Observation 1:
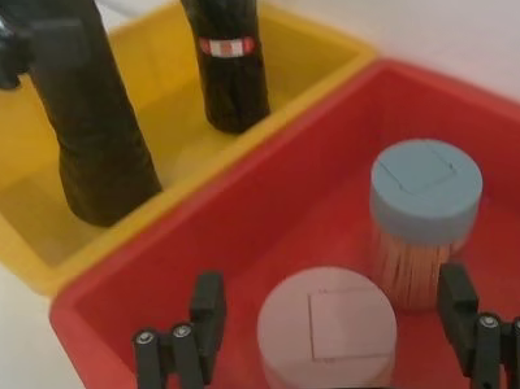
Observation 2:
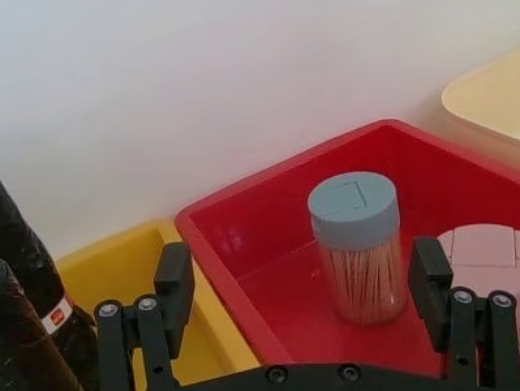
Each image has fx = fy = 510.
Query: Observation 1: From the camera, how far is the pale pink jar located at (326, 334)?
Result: around 173 mm
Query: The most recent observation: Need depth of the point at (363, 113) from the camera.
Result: around 397 mm
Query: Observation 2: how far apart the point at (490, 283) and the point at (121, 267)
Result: around 228 mm
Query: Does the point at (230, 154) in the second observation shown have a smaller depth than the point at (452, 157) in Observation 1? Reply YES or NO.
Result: NO
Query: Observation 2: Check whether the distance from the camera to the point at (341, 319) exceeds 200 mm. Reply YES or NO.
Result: YES
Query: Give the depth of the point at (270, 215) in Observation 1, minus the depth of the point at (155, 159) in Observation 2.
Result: -51 mm
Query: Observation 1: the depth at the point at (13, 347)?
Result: around 277 mm
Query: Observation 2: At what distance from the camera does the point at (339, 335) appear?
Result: around 313 mm
